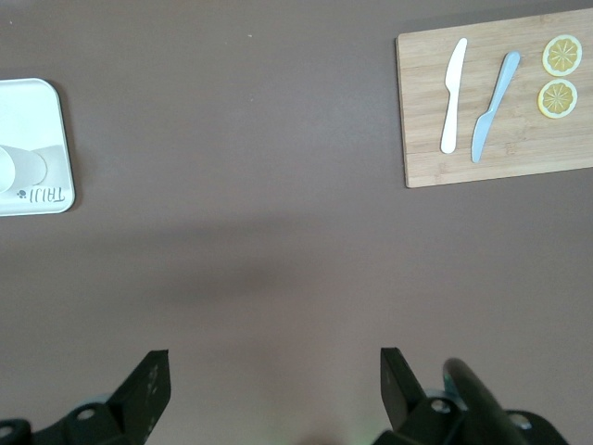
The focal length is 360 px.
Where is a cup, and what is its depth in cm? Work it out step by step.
Position in the image: (23, 169)
Edges: (23, 149), (23, 187)
Size in the image = 187 - 149 = 38 px
Physical size ≈ 6.4 cm
Distance = focal length × physical size / size in the image = 360 × 6.4 / 38 = 60.6 cm
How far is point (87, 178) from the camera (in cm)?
61.1
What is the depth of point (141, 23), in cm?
56.7
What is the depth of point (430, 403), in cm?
10.5
